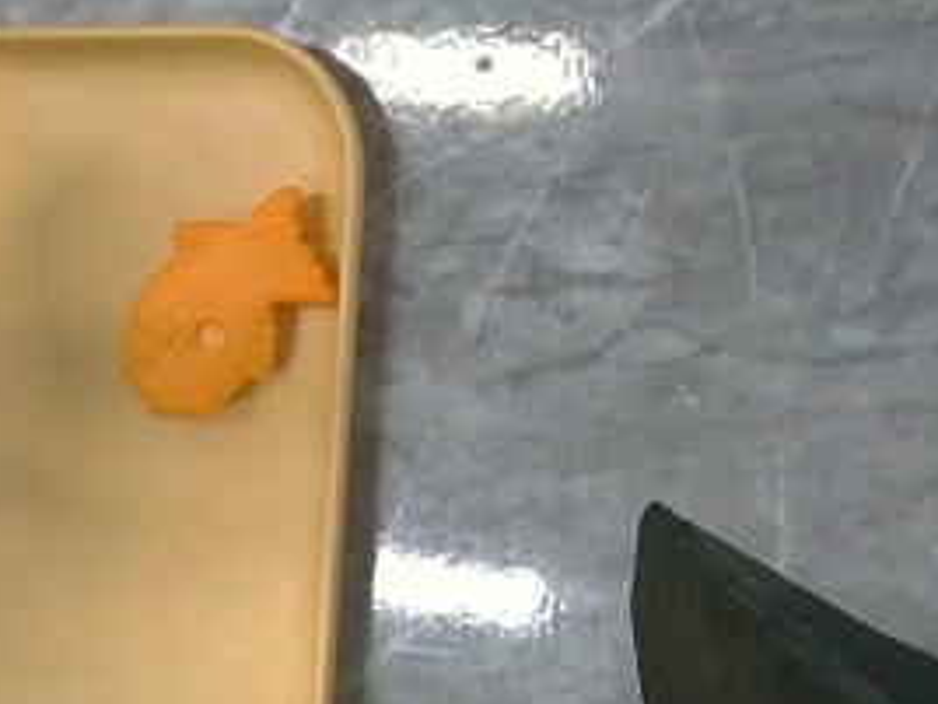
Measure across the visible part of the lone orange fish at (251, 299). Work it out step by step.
Real size ~ 5.3 cm
Edge pixels: (123, 349), (326, 271)
Apparent size = sqrt((326 - 123)**2 + (349 - 271)**2) = 217 px
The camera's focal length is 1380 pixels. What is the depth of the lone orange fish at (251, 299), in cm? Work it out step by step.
Distance = focal length * real size / apparent size = 1380 * 5.3 / 217 = 33.7 cm
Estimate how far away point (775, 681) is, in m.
0.105
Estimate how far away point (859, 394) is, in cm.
28.8
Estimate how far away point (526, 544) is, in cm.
31.9
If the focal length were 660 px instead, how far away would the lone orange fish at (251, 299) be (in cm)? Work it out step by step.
Distance = focal length * real size / apparent size = 660 * 5.3 / 217 = 16.1 cm
